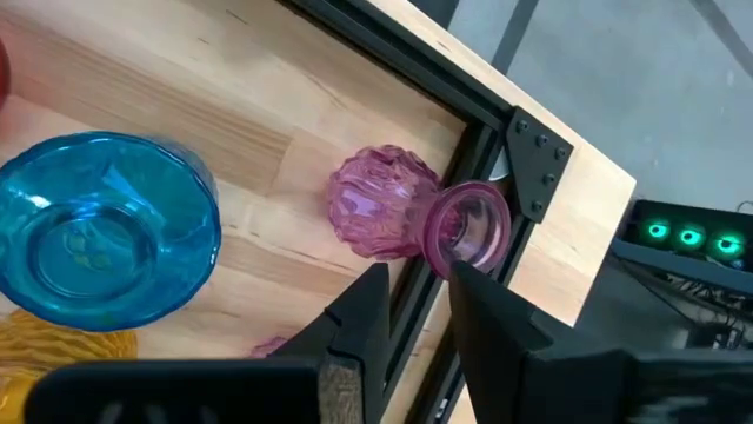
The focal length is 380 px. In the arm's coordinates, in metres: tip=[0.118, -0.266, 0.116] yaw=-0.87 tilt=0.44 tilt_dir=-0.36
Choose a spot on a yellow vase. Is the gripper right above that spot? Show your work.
Yellow vase: at (42, 346)
Spot straight below the gripper: (348, 231)
Gap right in the picture ≈ -0.118 m
Gap up in the picture ≈ -0.035 m
Picture right, in the arm's axes = (cos(yaw), sin(yaw)) = (cos(-0.87), sin(-0.87)) = (0.645, -0.764)
Picture up, in the arm's axes = (-sin(yaw), cos(yaw)) = (0.764, 0.645)
Move = gap right × picture right + gap up × picture up = -0.118 × (0.645, -0.764) + (-0.035) × (0.764, 0.645) = (-0.103, 0.068) m
Goal = tip + move = (0.118, -0.266) + (-0.103, 0.068) = (0.015, -0.198) m
Distance to move = √((-0.103)² + 0.068²) = 0.123 m
Lined up (within 0.02 m)? 0.123 ≥ 0.02, so no
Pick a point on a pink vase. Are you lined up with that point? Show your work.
Pink vase: at (401, 218)
Spot straight below the gripper: (348, 231)
Gap right in the picture ≈ 0.019 m
Gap up in the picture ≈ 0.007 m
Picture right, in the arm's axes = (cos(yaw), sin(yaw)) = (cos(-0.87), sin(-0.87)) = (0.645, -0.764)
Picture up, in the arm's axes = (-sin(yaw), cos(yaw)) = (0.764, 0.645)
Move = gap right × picture right + gap up × picture up = 0.019 × (0.645, -0.764) + 0.007 × (0.764, 0.645) = (0.018, -0.010) m
Goal = tip + move = (0.118, -0.266) + (0.018, -0.010) = (0.136, -0.276) m
Distance to move = √(0.018² + (-0.010)²) = 0.021 m
Lined up (within 0.02 m)? 0.021 ≥ 0.02, so no
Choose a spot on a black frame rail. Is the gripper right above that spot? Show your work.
Black frame rail: at (502, 127)
Spot straight below the gripper: (348, 231)
Gap right in the picture ≈ 0.115 m
Gap up in the picture ≈ 0.052 m
Picture right, in the arm's axes = (cos(yaw), sin(yaw)) = (cos(-0.87), sin(-0.87)) = (0.645, -0.764)
Picture up, in the arm's axes = (-sin(yaw), cos(yaw)) = (0.764, 0.645)
Move = gap right × picture right + gap up × picture up = 0.115 × (0.645, -0.764) + 0.052 × (0.764, 0.645) = (0.114, -0.054) m
Goal = tip + move = (0.118, -0.266) + (0.114, -0.054) = (0.232, -0.320) m
Distance to move = √(0.114² + (-0.054)²) = 0.126 m
Lined up (within 0.02 m)? 0.126 ≥ 0.02, so no
